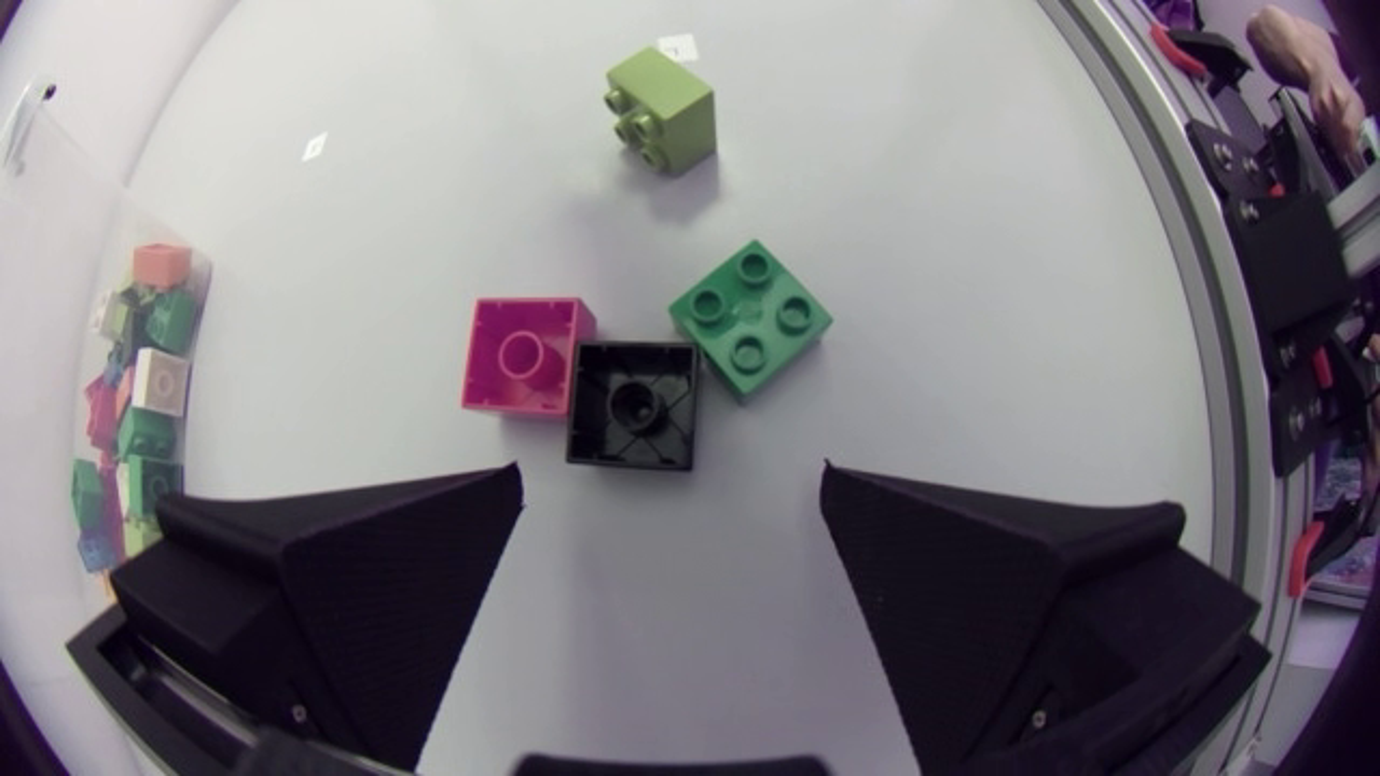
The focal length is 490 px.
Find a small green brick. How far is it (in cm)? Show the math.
Position in the image: (749, 313)
Endpoints: (712, 272), (787, 361)
Size in the image = sqrt((787 - 712)^2 + (361 - 272)^2) = 116 px
True size: about 3.1 cm
Depth = focal length * true size / size in the image = 490 * 3.1 / 116 = 13.1 cm
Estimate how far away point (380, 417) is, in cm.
15.1
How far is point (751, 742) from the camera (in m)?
0.112
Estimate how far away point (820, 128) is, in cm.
16.0
